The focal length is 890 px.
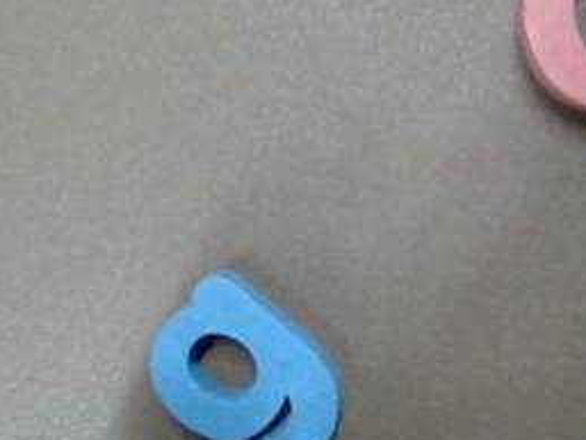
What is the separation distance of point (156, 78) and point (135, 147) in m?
0.012

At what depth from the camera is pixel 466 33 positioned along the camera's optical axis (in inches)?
5.68

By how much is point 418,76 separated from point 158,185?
1.85 inches

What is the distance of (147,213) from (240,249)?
0.017 meters

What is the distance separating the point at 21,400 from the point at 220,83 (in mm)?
65

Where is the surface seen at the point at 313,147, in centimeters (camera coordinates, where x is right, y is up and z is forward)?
(0.4, 1.2, 14.8)

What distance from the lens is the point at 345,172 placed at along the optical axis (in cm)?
14.8

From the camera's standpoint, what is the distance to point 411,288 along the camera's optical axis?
0.147 meters

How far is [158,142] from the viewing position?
0.498 feet

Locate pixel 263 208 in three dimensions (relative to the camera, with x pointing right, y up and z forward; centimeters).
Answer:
(-0.5, 0.2, 15.0)

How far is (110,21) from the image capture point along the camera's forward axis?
5.99 inches

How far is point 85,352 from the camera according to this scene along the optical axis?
155mm

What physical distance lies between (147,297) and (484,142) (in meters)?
0.062

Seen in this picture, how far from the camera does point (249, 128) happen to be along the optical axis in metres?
0.150

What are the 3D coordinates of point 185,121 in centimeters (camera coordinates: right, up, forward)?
(-1.8, 1.6, 15.1)

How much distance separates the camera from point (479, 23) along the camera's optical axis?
0.472 ft

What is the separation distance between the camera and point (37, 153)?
0.507 feet

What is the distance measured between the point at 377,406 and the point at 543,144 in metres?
0.052
